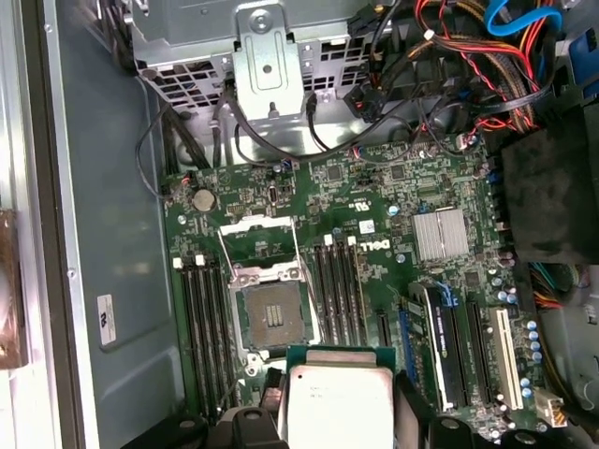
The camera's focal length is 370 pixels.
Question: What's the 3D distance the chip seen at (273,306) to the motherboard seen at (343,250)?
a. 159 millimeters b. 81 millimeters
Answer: b

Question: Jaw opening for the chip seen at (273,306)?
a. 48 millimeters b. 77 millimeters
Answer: a

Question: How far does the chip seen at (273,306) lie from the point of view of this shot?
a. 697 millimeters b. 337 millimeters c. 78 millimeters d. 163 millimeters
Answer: b

